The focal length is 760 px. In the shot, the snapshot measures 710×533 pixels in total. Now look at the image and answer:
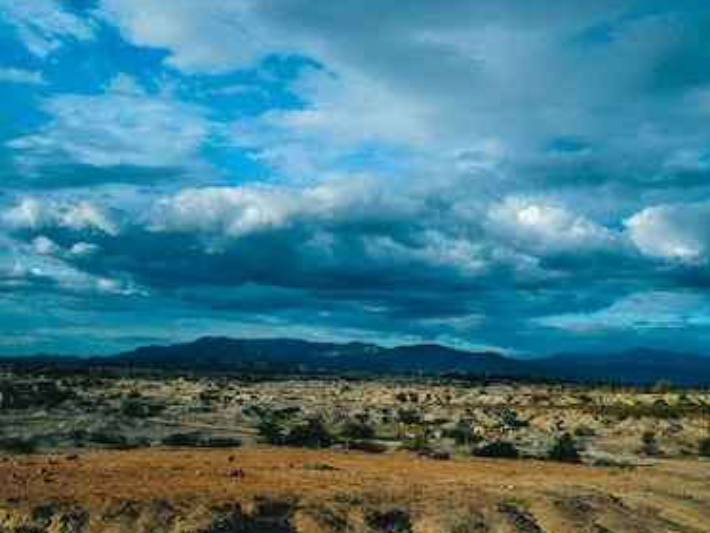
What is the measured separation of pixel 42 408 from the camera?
5240 cm

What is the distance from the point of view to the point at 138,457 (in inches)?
1153

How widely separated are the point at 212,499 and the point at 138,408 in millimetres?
36881

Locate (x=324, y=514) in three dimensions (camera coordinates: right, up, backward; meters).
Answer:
(-0.77, -6.25, -18.82)

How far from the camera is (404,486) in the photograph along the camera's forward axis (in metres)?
23.9

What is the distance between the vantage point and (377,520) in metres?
19.2

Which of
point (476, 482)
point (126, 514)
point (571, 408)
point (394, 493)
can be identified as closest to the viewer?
point (126, 514)

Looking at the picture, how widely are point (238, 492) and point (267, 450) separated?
17.6m

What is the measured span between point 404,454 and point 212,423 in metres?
17.5

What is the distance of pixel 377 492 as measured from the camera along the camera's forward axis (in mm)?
22179

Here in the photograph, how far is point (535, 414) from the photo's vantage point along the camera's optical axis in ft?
223

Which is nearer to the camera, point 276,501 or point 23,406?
point 276,501

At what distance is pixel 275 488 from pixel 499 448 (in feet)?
75.6

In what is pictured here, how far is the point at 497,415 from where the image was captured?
6468 cm

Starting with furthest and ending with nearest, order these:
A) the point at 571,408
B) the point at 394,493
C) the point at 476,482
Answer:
the point at 571,408 > the point at 476,482 > the point at 394,493

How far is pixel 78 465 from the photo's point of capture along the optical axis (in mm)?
25340

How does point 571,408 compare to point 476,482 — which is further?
point 571,408

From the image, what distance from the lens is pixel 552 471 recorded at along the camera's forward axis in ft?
110

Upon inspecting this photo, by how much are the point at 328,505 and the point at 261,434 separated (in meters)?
25.6

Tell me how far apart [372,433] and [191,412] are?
50.8ft

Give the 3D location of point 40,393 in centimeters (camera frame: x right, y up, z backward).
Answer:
(-2840, -1148, -6562)

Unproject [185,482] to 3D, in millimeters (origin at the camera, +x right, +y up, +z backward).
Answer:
(-5000, -6414, -21786)

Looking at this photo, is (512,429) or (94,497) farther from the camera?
(512,429)
